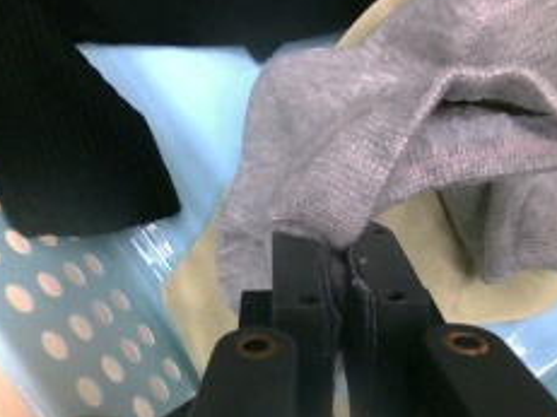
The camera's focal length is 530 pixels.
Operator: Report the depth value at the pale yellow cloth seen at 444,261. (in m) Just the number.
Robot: 0.176
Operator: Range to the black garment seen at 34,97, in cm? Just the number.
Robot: 17.7
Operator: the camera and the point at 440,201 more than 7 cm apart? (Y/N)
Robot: Y.
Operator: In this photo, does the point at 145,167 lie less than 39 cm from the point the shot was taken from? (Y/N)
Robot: Y.
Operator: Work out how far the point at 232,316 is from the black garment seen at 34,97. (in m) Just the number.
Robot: 0.100
